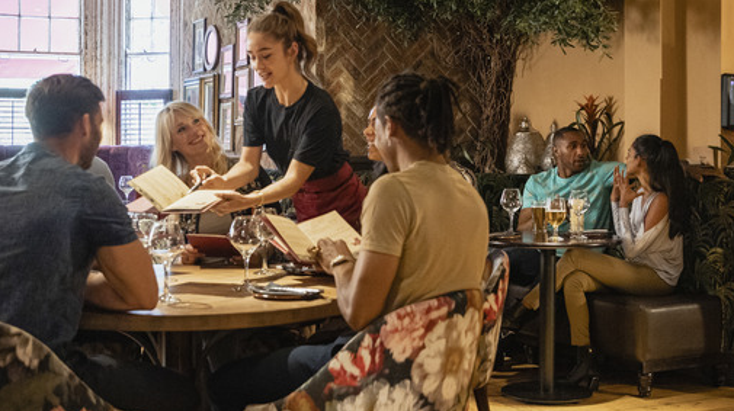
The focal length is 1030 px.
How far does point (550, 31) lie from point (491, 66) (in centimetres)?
59

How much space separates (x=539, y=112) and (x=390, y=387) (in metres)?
4.89

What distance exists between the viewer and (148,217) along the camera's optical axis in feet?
10.2

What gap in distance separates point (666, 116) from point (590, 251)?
1359 mm

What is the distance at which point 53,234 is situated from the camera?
2352 millimetres

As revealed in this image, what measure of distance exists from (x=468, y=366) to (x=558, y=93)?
4594 millimetres

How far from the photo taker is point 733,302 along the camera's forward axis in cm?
514

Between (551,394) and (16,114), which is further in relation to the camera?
(16,114)

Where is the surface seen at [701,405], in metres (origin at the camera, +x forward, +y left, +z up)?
(4.71, -1.55, -0.93)

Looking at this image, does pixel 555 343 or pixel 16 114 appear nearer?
pixel 555 343

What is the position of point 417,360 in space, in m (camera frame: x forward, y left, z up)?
(2.30, -0.11, -0.35)

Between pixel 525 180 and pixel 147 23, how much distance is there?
21.3ft

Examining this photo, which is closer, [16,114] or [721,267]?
[721,267]

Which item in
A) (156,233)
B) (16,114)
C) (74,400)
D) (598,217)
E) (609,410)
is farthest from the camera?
(16,114)

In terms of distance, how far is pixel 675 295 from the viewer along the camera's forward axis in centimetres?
514

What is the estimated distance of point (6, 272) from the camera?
2345 millimetres

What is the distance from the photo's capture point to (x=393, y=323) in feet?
7.39

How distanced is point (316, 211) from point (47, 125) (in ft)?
5.21

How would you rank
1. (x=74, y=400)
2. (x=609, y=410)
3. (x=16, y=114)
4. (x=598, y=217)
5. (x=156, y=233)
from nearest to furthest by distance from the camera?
(x=74, y=400), (x=156, y=233), (x=609, y=410), (x=598, y=217), (x=16, y=114)

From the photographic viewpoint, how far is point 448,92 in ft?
8.65

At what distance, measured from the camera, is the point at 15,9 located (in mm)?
11470

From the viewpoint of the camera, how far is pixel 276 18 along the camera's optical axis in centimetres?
380

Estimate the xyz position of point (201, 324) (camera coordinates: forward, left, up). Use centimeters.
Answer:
(251, 40, -29)
